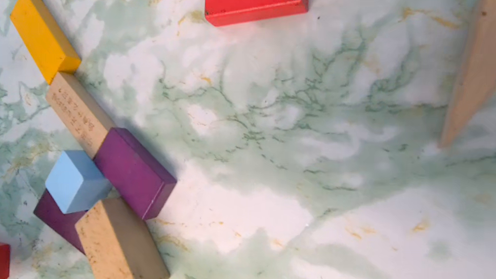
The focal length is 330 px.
Prompt: In the real world, how wide is the purple cube @ [126, 163]? Tell me briefly.
Response: 32 mm, roughly.

Prompt: I need the length of the purple cube @ [126, 163]. Tell me briefly.
Response: It measures roughly 60 mm.

